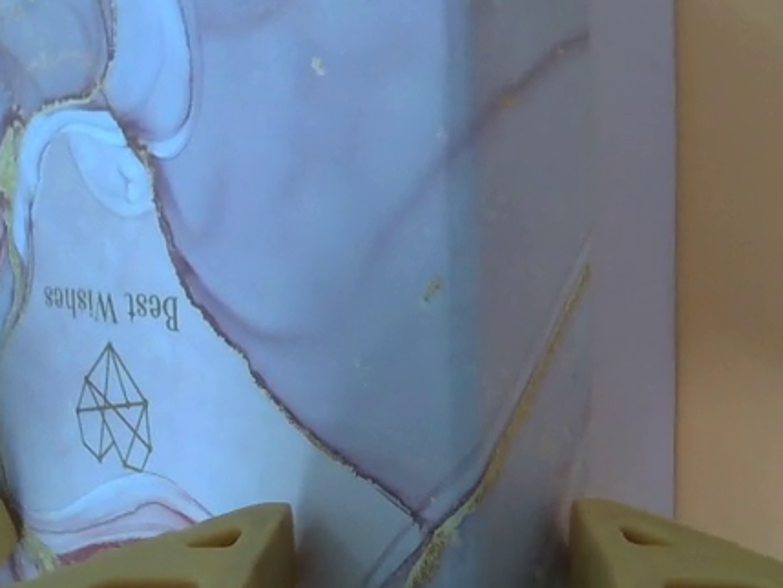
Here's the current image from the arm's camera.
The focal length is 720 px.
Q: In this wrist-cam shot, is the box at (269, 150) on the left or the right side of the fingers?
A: left
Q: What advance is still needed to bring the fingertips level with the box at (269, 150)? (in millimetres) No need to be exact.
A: 19
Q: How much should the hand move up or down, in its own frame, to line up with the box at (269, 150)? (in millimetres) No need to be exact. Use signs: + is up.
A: 46
